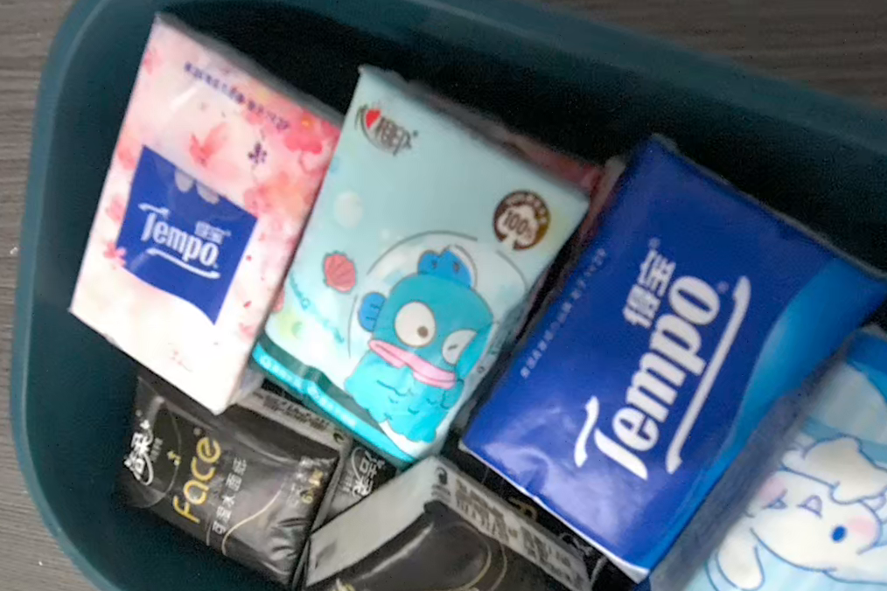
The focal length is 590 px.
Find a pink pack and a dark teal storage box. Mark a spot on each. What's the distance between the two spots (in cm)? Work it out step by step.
Pink pack: at (202, 210), depth ≈ 13.4 cm
Dark teal storage box: at (58, 127), depth ≈ 13.5 cm
Gap in the image plane ≈ 3.8 cm
Depth gap = 13.5 − 13.4 = 0.1 cm
Straight-line distance = √(gap in the image plane² + depth gap²) = √(3.8² + 0.1²) = 3.8 cm
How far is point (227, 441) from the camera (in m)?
0.162
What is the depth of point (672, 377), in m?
0.117
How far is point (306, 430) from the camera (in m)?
0.163
